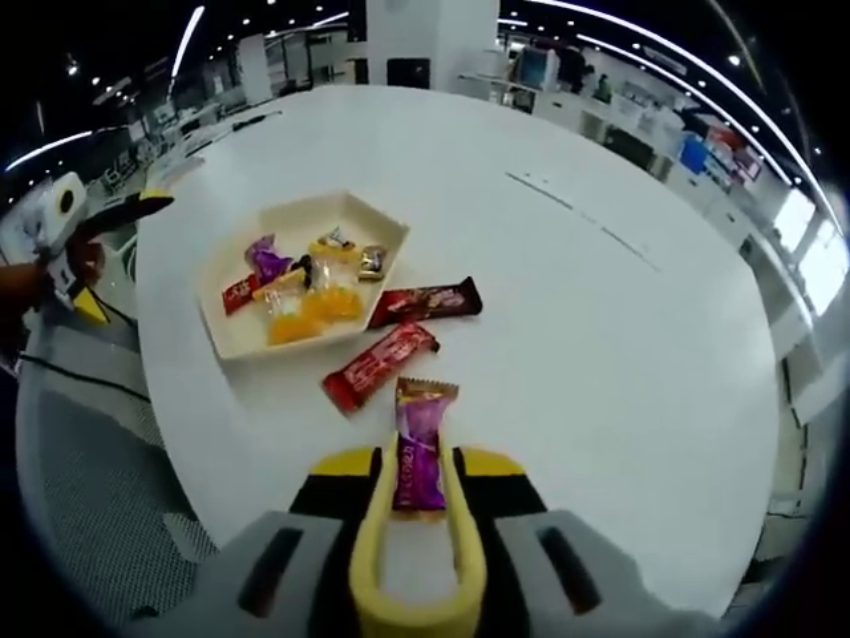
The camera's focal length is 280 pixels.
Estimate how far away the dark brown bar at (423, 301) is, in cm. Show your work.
Real span: about 2.9 cm
Opposite edges: (421, 287), (426, 320)
Apparent span = sqrt((426 - 421)^2 + (320 - 287)^2) = 33 px
Depth = focal length * real span / apparent span = 280 * 2.9 / 33 = 24.6 cm
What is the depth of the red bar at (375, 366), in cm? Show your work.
Real span: about 8.7 cm
Opposite edges: (332, 400), (426, 329)
Apparent span = sqrt((426 - 332)^2 + (400 - 329)^2) = 118 px
Depth = focal length * real span / apparent span = 280 * 8.7 / 118 = 20.6 cm
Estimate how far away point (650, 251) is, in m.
0.315
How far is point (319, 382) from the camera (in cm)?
20.2
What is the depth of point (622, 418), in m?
0.184
